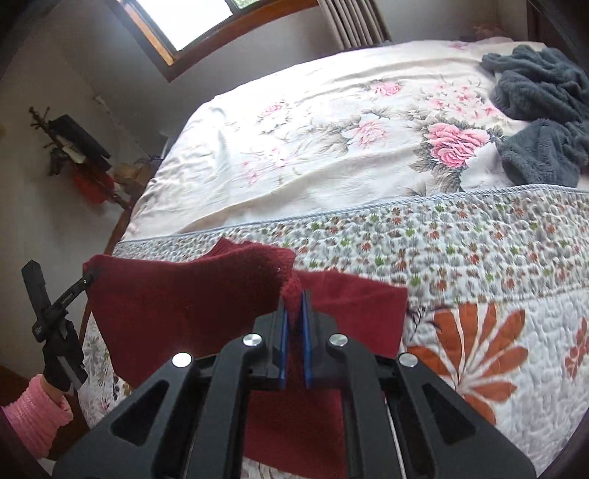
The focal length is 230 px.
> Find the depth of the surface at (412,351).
19.0cm.
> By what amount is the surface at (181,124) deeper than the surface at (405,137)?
131.2cm.
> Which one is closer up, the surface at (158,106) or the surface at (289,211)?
The surface at (289,211).
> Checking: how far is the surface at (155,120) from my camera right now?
163.7cm.
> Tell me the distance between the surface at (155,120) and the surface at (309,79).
179.8cm.
